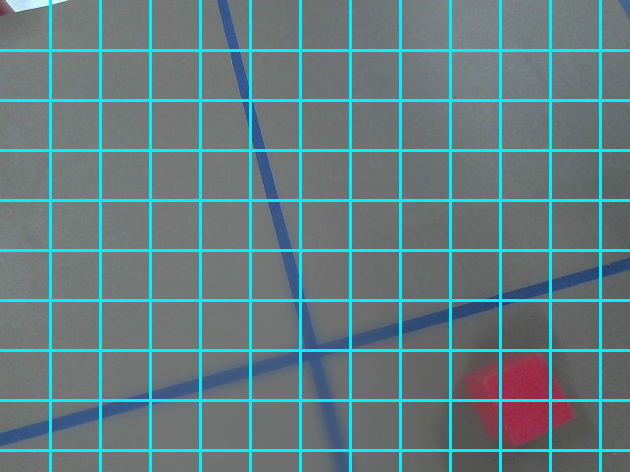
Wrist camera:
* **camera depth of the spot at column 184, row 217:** 41.1 centimeters
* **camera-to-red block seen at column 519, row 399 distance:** 32.6 centimeters
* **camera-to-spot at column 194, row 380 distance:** 37.7 centimeters
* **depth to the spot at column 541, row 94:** 44.1 centimeters
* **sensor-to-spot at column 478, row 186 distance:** 41.8 centimeters
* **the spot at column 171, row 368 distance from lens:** 37.9 centimeters
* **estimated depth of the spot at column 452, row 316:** 39.0 centimeters
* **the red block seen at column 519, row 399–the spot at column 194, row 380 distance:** 25.1 centimeters
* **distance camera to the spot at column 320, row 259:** 40.2 centimeters
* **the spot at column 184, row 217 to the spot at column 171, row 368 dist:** 13.0 centimeters
